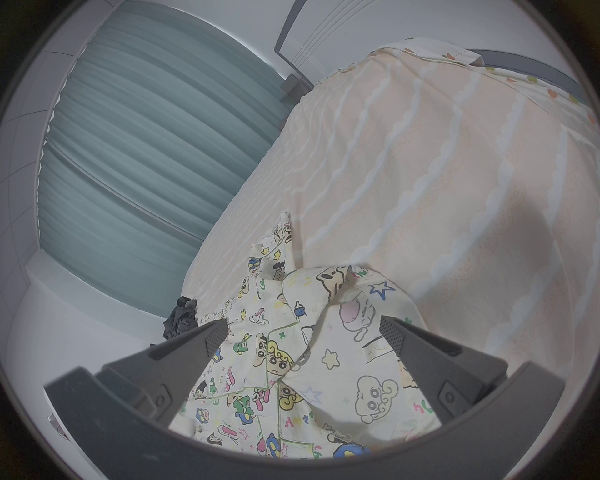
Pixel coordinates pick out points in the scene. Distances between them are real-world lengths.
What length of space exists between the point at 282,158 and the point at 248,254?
16.38 inches

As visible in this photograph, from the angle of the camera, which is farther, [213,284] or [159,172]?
[159,172]

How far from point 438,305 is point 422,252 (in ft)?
0.17

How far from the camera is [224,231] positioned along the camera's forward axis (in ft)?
2.66

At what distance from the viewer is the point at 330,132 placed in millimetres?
306

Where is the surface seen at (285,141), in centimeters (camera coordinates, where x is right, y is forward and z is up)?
(-6.0, 62.4, 42.1)

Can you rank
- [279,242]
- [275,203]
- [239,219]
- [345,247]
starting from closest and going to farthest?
[345,247] < [279,242] < [275,203] < [239,219]

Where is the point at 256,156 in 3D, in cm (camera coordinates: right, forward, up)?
(-39.0, 132.7, 74.7)

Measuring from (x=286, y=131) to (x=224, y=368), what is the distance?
2.735ft

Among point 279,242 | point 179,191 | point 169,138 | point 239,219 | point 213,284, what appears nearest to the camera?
point 279,242

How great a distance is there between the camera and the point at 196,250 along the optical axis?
5.167 feet

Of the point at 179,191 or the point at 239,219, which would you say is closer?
the point at 239,219

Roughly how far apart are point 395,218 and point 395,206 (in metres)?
0.02

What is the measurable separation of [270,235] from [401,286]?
292mm

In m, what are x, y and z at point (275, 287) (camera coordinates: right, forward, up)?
(-0.031, 0.201, -0.061)

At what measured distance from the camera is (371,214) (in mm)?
198

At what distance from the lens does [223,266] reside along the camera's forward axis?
1.846 feet

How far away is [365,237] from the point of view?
19.4cm

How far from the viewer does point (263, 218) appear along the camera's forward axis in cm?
46.6

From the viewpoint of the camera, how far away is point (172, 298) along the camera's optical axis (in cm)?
181.3

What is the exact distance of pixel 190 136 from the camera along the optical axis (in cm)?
103.7

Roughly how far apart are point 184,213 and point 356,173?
5.367ft

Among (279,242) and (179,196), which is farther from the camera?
(179,196)
